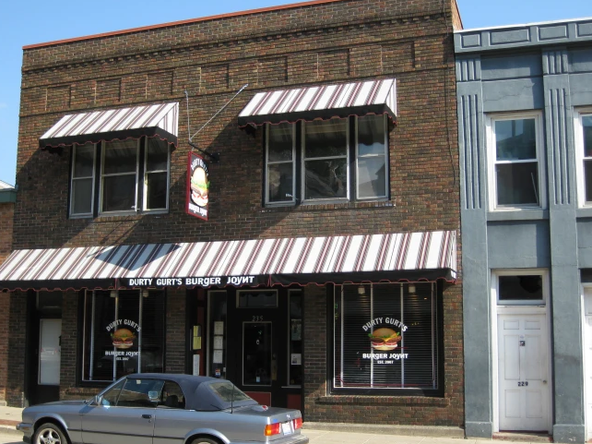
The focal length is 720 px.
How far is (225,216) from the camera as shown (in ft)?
49.5

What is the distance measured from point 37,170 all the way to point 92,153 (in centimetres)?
148

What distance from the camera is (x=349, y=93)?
1422 centimetres

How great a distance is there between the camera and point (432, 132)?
552 inches

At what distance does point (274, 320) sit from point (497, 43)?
23.3 feet

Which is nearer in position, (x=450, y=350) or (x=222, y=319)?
(x=450, y=350)

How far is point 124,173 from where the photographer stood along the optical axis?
16.2m

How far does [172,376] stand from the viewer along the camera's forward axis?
35.6ft

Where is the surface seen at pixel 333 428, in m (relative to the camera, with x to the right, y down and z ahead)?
(0.71, 3.94, 13.64)

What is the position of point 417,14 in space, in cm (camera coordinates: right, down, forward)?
(243, -416, 1448)

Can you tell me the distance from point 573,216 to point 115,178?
31.9ft

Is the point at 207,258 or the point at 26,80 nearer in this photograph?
the point at 207,258

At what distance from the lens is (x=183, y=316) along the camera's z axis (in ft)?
49.8

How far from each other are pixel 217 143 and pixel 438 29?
5124 millimetres

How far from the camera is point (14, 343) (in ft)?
53.5

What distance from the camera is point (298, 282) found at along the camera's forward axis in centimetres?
1321

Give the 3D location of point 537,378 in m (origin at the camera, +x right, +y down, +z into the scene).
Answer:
(4.36, 2.82, 13.01)

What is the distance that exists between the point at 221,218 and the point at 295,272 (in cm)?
260

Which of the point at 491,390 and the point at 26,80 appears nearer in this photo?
the point at 491,390

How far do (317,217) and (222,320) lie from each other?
11.0ft

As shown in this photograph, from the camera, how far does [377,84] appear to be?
14366 mm
